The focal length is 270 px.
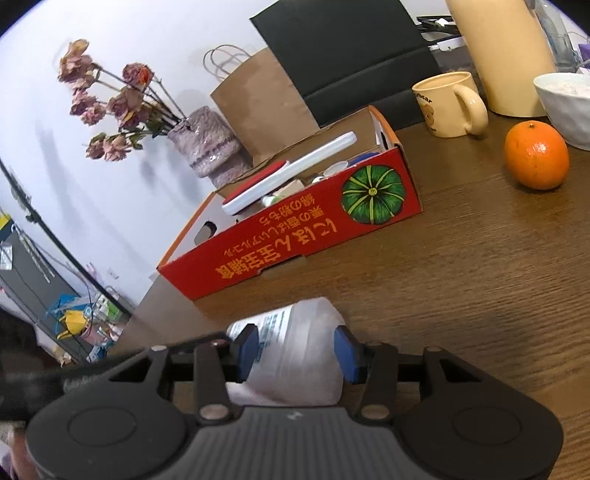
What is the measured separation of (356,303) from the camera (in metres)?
0.204

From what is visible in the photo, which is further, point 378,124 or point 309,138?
point 309,138

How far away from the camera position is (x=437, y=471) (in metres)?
0.035

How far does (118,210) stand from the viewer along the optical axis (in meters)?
0.995

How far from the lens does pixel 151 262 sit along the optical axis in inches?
47.48

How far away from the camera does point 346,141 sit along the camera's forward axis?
0.343 meters

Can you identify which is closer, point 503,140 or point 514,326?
point 514,326

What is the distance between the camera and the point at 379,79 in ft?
1.216

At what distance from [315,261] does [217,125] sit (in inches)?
19.01

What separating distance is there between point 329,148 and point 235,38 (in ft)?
1.331

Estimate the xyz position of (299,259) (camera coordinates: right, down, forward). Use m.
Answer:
(0.004, -0.007, 0.293)

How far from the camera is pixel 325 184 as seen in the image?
0.227m

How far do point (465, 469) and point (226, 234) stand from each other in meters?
0.273

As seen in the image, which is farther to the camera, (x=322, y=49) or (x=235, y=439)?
(x=322, y=49)

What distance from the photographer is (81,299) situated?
1744mm

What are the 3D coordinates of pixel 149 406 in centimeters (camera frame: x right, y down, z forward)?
(-3.5, 3.3, 5.2)

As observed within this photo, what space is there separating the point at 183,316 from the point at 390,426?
35.3 centimetres

